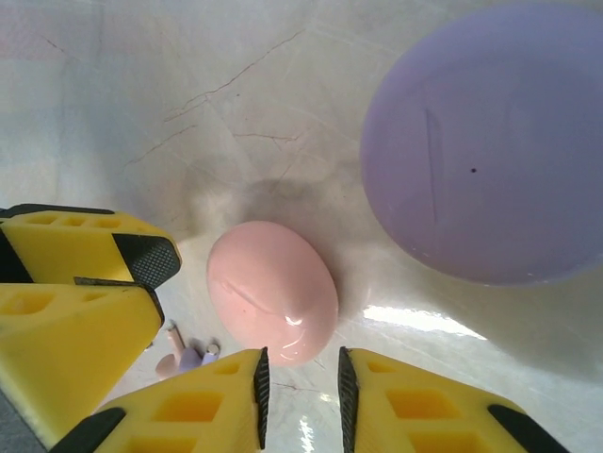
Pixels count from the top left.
<question>what's the forward distance to the pink case at <273, 291> from the fingertips along the approach axis</question>
<answer>1.8 cm forward.</answer>
<question>What is the two-direction offset between the gripper axis and the lilac case at <490, 142>?</question>
<answer>Approximately 3.0 cm right and 5.9 cm up.</answer>
<question>At what distance from the camera does the lilac case at <490, 142> appear?</question>
<answer>The camera is 5.9 cm from the lilac case at <490, 142>.</answer>
<question>how much do we shift the wrist sideways to center the fingers on the pink case at <273, 291></question>
<answer>Estimate: 0.8 cm left.</answer>
